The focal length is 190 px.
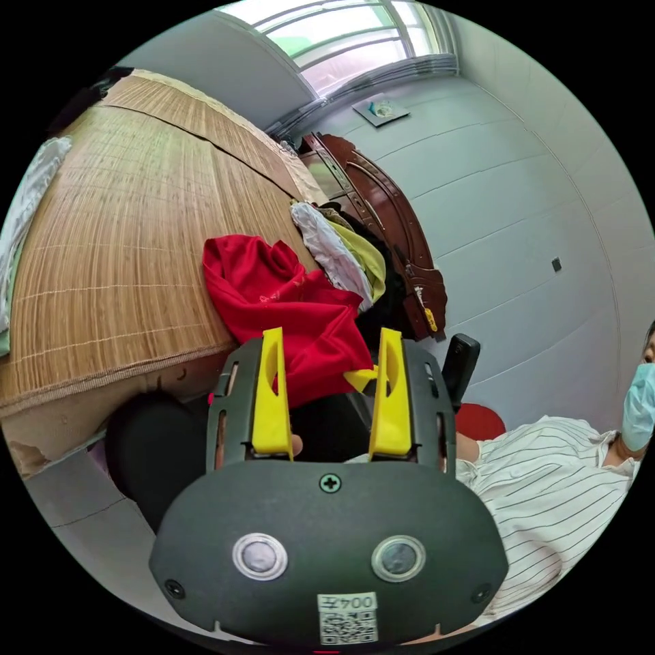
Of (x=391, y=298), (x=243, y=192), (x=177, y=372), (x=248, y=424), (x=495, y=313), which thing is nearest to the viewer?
(x=248, y=424)

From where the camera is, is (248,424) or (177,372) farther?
(177,372)

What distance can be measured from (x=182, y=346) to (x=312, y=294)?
435 mm

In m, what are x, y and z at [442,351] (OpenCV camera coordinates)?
(0.917, 0.159, 1.433)

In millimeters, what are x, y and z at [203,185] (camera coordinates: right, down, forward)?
(-315, -361, 324)

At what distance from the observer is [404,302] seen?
125.3cm

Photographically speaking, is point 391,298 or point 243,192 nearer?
point 243,192

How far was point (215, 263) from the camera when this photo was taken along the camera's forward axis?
0.298 meters

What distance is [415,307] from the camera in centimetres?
126.0

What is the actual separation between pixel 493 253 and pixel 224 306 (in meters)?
1.838

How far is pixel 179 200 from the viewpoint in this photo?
10.07 inches

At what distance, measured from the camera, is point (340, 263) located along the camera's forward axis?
0.737 metres

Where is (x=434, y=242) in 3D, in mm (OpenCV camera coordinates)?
(841, -735, 1345)

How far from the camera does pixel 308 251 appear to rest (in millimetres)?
729

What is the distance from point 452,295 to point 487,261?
0.434 m

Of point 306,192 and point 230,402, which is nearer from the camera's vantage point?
point 230,402

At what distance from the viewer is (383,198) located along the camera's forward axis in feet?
4.438

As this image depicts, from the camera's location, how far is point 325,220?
2.311ft

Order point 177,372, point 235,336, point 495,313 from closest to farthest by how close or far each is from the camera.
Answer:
point 177,372, point 235,336, point 495,313

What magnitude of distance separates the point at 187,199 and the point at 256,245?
19.4 cm

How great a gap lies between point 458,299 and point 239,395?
1.690 metres

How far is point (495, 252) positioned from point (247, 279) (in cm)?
179.6

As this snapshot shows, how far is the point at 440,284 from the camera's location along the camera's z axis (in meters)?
1.299
